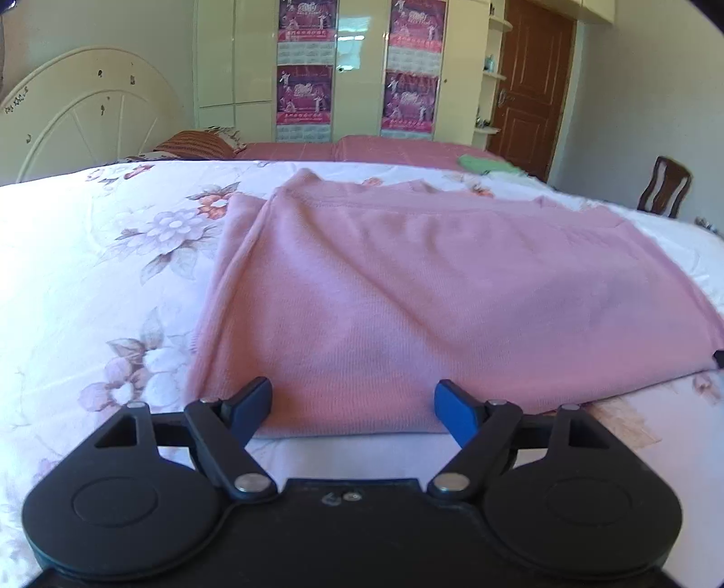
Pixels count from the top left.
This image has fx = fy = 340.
the surface at <502, 300> distance from lens (cm)	21
the surface at <613, 410> distance from lens (cm)	14
the surface at <215, 392> distance from lens (cm)	14
the surface at <428, 241> distance from lens (cm)	25
the surface at <382, 96> distance from lens (cm)	198
the surface at <458, 203> distance from lens (cm)	32
the surface at <438, 101> depth value (cm)	202
